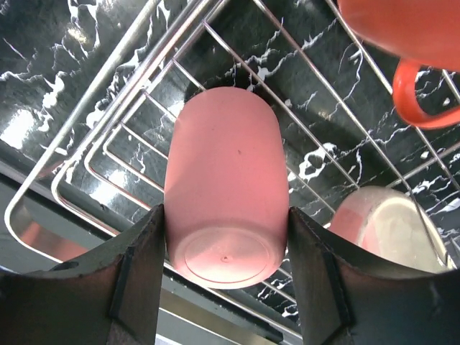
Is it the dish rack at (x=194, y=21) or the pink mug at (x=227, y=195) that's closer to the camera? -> the pink mug
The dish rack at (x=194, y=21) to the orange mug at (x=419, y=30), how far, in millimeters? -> ~137 mm
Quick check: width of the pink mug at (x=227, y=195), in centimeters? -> 5.9 cm wide.
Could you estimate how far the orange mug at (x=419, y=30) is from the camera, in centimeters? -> It's about 10.2 cm away.
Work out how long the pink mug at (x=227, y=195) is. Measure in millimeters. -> I'd put the pink mug at (x=227, y=195) at 113 mm.
